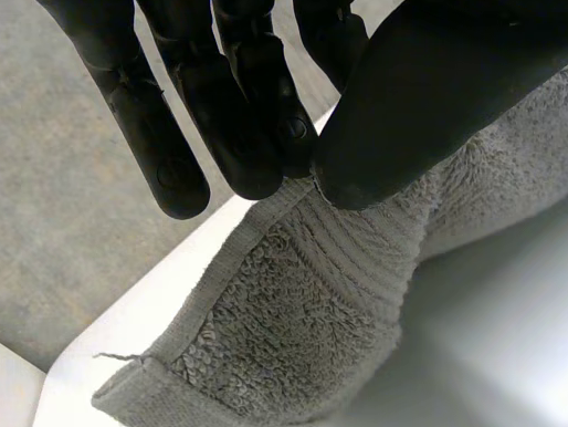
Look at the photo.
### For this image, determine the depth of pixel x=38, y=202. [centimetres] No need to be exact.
It's roughly 58 cm from the lens.

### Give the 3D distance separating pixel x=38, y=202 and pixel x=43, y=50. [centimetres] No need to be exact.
That's roughly 19 cm.

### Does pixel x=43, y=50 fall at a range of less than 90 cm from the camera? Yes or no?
Yes

